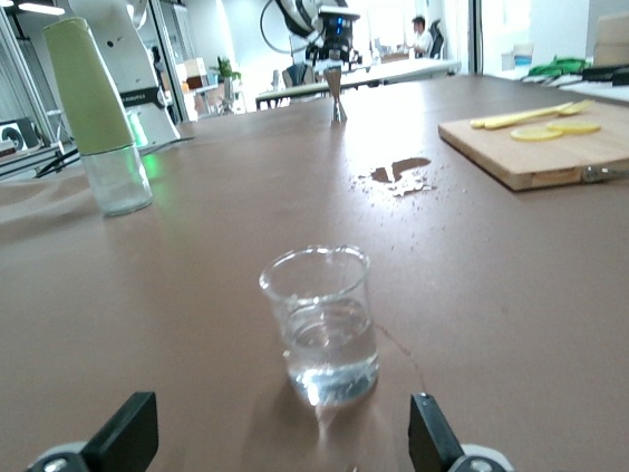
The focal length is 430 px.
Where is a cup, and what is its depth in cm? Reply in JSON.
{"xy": [329, 356], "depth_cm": 19.1}
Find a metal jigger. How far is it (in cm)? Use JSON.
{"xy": [331, 74], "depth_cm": 94.5}
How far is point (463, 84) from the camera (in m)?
1.370
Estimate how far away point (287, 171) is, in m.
0.638
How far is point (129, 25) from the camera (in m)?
0.975
